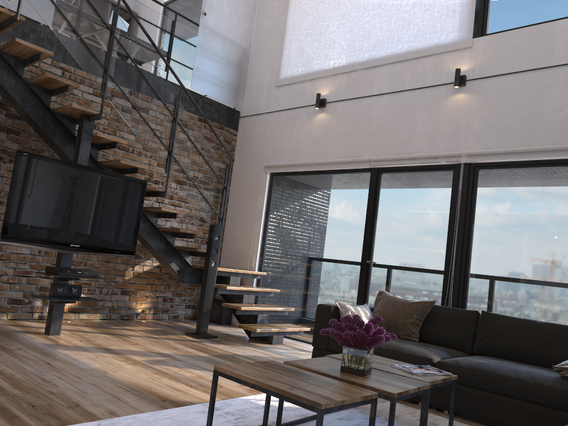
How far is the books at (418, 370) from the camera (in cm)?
282.9
